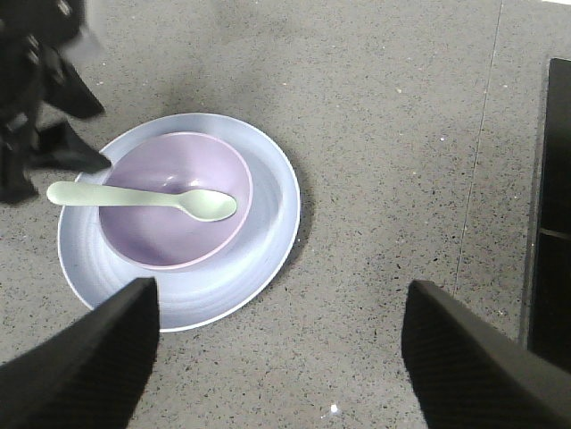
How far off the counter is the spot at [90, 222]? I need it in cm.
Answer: 1.7
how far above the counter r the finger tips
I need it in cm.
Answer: 25.3
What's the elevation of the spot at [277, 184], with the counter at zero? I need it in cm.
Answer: 1.9
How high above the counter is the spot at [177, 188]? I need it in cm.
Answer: 1.6
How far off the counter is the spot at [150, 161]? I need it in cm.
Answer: 4.3
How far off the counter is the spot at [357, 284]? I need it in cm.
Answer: 0.0
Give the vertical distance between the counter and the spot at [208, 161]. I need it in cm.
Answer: 3.5
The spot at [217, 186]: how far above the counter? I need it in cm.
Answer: 1.7
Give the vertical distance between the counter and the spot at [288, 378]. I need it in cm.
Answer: 0.0
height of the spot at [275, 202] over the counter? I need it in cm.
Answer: 1.6
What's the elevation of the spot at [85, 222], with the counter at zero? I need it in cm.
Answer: 1.8
